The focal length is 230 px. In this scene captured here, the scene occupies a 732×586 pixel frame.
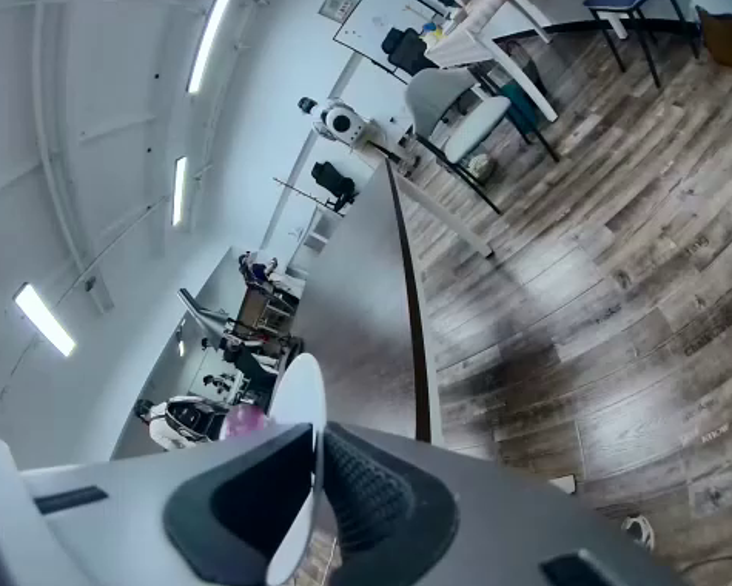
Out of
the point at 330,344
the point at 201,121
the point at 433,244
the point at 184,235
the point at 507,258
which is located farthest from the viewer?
the point at 184,235

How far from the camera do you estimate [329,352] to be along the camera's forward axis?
0.567m

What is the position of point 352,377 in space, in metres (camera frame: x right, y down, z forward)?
(-0.023, 0.157, 0.418)

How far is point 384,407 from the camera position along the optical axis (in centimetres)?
30.7

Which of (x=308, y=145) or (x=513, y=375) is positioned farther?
(x=308, y=145)

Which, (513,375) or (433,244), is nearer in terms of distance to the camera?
(513,375)

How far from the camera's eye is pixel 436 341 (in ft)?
4.438

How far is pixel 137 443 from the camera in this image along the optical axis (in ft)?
7.396

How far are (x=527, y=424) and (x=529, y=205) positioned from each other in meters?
1.081

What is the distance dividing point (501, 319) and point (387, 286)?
0.858m

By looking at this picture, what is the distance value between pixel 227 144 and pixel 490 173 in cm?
422.6

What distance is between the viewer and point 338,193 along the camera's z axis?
4082 mm

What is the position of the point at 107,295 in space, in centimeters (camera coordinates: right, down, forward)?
(-418.0, -7.4, 242.3)

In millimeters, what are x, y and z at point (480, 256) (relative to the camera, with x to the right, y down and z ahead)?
(679, -219, 1359)

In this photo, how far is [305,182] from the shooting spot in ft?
13.268

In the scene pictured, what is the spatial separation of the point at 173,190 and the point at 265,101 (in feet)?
6.782

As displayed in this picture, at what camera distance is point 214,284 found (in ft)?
15.263

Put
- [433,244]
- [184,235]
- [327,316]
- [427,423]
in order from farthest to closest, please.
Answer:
[184,235], [433,244], [327,316], [427,423]

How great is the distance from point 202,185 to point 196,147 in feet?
3.027

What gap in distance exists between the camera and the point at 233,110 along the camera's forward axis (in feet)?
9.947

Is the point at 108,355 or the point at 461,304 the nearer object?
the point at 461,304

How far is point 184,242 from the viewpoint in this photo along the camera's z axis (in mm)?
4249

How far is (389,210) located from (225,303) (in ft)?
17.352
